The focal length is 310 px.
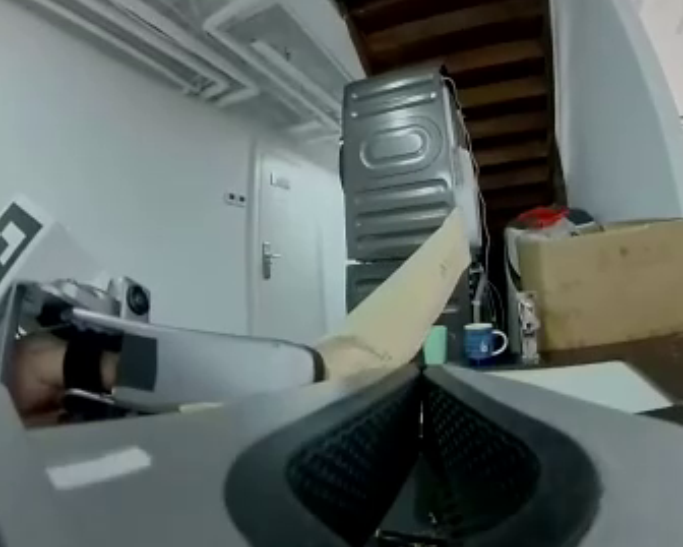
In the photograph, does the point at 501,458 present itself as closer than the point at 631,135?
Yes

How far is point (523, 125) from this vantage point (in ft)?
5.750

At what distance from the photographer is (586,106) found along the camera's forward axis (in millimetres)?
1222

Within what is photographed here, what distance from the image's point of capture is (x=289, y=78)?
2.102 meters

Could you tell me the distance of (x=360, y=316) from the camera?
158 mm

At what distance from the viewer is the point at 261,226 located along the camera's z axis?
278.2 centimetres

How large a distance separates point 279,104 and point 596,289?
3.137m

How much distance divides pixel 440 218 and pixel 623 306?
0.666 metres

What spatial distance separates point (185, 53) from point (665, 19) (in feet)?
12.507

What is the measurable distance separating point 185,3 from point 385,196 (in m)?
1.882

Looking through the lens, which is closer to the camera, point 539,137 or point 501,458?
point 501,458

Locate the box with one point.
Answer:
[401,281]

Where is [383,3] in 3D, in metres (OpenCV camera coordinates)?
(0.149, -1.536, 1.356)

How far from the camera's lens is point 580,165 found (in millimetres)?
1578

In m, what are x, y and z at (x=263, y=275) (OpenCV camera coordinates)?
(-0.686, 0.025, 2.794)

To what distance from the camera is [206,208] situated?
2346 millimetres

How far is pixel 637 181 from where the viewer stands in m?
0.851

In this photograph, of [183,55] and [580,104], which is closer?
[580,104]
